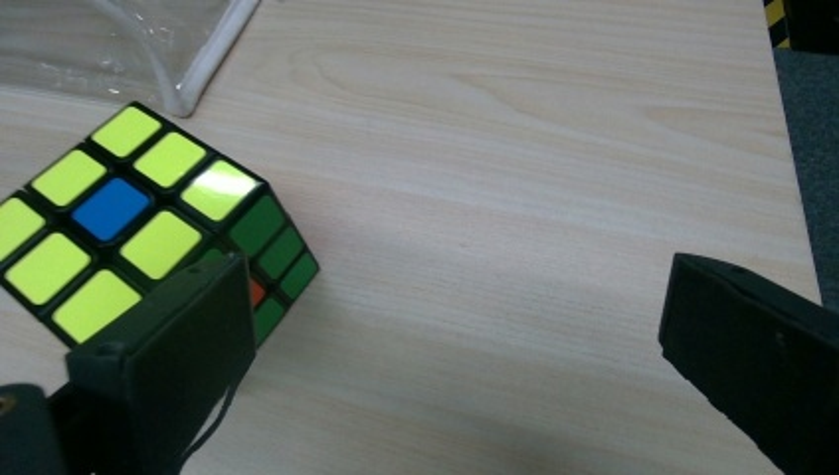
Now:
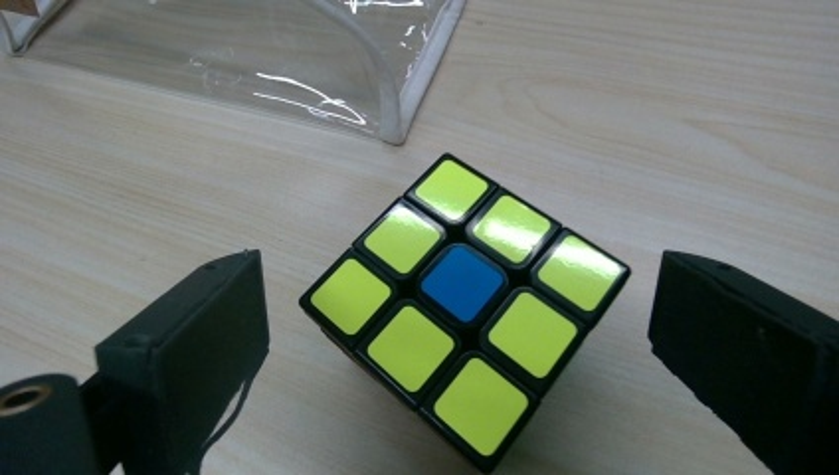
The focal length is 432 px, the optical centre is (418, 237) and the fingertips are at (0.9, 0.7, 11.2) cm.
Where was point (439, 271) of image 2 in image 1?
[94, 200]
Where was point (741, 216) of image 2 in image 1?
[485, 154]
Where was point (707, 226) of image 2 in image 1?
[455, 165]
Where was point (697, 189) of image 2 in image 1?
[452, 133]
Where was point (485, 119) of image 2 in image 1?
[271, 88]
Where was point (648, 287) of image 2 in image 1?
[388, 222]
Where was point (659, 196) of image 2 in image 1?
[417, 143]
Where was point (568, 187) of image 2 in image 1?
[337, 141]
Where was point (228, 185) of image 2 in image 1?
[9, 167]
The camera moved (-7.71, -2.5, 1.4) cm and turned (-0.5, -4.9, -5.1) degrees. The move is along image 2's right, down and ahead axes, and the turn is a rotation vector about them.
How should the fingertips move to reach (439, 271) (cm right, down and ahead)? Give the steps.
Same point in image 1: (94, 200)
Lens distortion: small
Corrected for the turn = (94, 200) rotated by (0.5, 4.9, 5.1) degrees = (152, 173)
Shift in x = 152 - 439 = -287 px
Pixels from centre = 152 - 418 = -266 px
Depth = (focal length · move right - pixels from centre · move ahead) / shift = (432 · (-7.71) - (-266) · 1.4) / (-287) = (-3330.72 - (-372.4)) / (-287) = -2958.32 / (-287) = 10.3 cm
Right of the camera = (x - centre x) · depth / focal length = (439 - 418) · 10.3 / 432 = 0.5 cm
Down from the camera = (y - centre y) · depth / focal length = (271 - 237) · 10.3 / 432 = 0.8 cm
From the fingertips = (right, down, depth) - fingertips = (0.5, 0.8, 10.3) - (0.9, 0.7, 11.2) = (-0.4, 0.1, -0.9) cm
If I closed now, would that point be between the fingertips? yes
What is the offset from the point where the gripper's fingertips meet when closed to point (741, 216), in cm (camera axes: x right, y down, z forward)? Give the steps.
Same point in image 1: (485, 154)
Lens distortion: small
Corrected for the turn = (485, 154) rotated by (0.5, 4.9, 5.1) degrees = (531, 157)
Shift in x = 531 - 741 = -210 px
Pixels from centre = 531 - 418 = 113 px
Depth = (focal length · move right - pixels from centre · move ahead) / shift = (432 · (-7.71) - 113 · 1.4) / (-210) = (-3330.72 - 158.2) / (-210) = -3488.92 / (-210) = 16.6 cm
Right of the camera = (x - centre x) · depth / focal length = (741 - 418) · 16.6 / 432 = 12.4 cm
Down from the camera = (y - centre y) · depth / focal length = (216 - 237) · 16.6 / 432 = -0.8 cm
From the fingertips = (right, down, depth) - fingertips = (12.4, -0.8, 16.6) - (0.9, 0.7, 11.2) = (11.5, -1.5, 5.4) cm
If I closed now, would that point be between the fingertips? no
